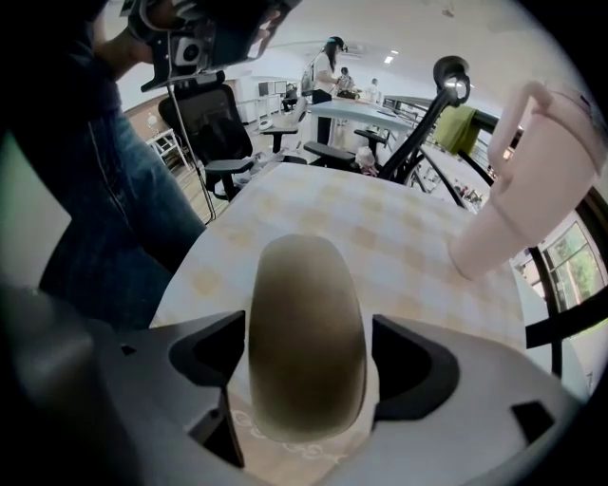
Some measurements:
the point at <371, 294> observed depth (mm):
136
distance the point at <408, 140> to the point at <371, 294> (mm):
574
the point at <420, 310> camera depth (mm):
123
the point at <240, 204> z distance from camera (mm):
209
the point at <408, 140> z distance from camera (mm):
382
the point at <420, 310> → the point at <411, 212> length (mm):
162
nearer the camera, the point at <411, 212> or the point at <427, 236>:
point at <427, 236>
